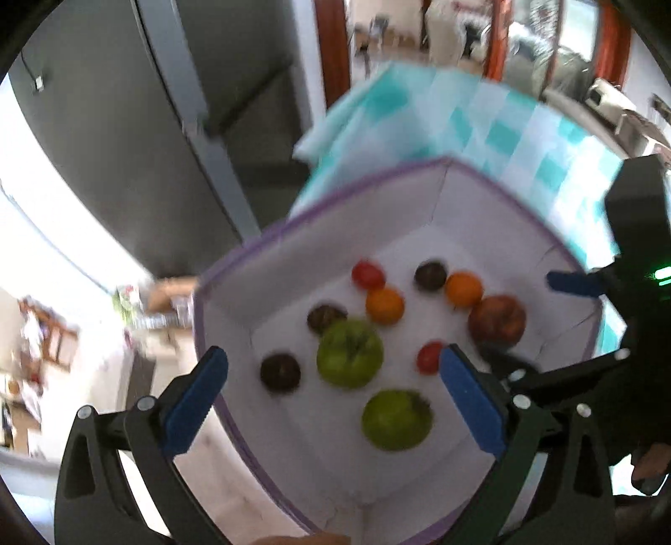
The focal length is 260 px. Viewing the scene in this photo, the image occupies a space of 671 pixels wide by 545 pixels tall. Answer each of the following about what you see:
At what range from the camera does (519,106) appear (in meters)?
0.308

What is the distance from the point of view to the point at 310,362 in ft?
0.886

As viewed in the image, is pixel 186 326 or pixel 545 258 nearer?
pixel 545 258

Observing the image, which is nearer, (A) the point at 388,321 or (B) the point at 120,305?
(A) the point at 388,321

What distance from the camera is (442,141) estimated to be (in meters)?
0.277

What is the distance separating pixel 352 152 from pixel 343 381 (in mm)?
227

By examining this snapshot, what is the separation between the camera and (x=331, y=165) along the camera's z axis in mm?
254

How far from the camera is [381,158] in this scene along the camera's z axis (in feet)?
0.872

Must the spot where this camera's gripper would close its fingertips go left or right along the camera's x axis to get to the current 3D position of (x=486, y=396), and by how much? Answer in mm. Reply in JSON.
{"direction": "right", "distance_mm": 50}

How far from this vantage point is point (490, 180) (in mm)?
233

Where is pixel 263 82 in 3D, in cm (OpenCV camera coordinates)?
(-19.2, -51.8, 52.5)

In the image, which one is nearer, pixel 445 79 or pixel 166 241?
pixel 445 79

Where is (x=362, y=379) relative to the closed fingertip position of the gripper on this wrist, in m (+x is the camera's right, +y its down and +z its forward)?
(0.024, 0.055, 0.085)

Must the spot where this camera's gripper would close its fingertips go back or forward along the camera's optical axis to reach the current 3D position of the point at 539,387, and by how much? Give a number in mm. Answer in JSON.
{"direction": "back", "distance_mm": 42}

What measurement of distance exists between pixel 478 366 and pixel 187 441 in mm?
284

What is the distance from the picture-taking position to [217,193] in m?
0.516

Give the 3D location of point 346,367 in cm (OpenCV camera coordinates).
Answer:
(0.9, 7.7, 21.3)

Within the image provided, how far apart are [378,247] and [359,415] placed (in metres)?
0.202

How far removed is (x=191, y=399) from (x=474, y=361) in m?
0.279

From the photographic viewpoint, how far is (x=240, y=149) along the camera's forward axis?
478mm

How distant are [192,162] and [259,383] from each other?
0.451 metres

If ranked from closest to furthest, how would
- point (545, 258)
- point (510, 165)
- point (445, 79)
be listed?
point (545, 258) → point (445, 79) → point (510, 165)

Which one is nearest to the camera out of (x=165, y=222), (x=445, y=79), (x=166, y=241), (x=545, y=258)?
(x=545, y=258)

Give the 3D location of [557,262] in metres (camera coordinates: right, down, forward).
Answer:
(0.235, -0.016, 0.198)

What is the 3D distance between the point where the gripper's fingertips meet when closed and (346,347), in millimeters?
94

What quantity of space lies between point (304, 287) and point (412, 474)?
243mm

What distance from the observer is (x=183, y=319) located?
0.938 m
